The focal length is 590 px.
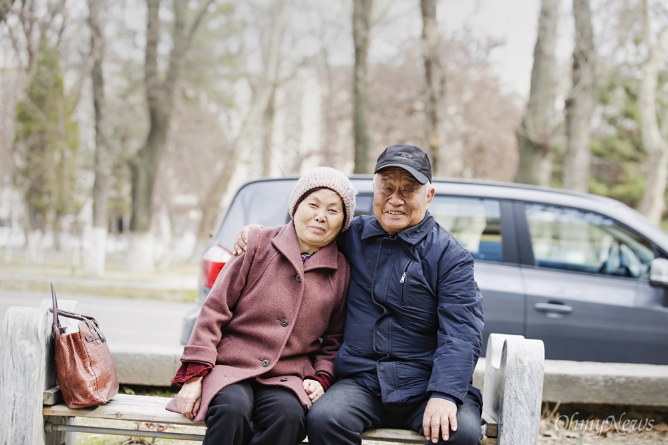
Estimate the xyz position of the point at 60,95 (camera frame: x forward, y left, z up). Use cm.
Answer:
(2316, 1081, 503)

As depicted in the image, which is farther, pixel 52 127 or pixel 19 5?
pixel 52 127

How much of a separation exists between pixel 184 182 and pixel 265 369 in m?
31.9

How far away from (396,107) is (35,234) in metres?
15.5

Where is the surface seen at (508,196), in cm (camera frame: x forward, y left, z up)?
(462, -137, 21)

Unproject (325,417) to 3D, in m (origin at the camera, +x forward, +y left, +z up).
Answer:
(2.55, 0.04, -0.85)

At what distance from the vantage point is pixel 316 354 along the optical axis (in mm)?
2961

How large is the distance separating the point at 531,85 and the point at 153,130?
12.4 meters

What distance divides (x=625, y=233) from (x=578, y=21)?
7874 mm

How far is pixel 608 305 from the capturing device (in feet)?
14.0

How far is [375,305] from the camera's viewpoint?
2852 millimetres

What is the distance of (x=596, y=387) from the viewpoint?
4.05 m

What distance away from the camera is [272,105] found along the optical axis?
83.1 feet

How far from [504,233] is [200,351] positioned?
273 centimetres

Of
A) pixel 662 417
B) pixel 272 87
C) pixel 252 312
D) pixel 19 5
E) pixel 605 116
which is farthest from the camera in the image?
pixel 605 116

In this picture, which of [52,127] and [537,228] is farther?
[52,127]

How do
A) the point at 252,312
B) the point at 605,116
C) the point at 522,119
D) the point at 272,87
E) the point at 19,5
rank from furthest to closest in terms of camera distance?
the point at 605,116, the point at 272,87, the point at 522,119, the point at 19,5, the point at 252,312

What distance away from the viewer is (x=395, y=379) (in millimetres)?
2703

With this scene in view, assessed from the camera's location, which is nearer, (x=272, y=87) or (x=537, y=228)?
(x=537, y=228)

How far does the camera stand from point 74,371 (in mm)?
2607

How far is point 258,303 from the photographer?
9.19 ft

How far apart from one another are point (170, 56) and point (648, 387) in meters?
18.1

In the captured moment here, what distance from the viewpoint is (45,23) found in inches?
456
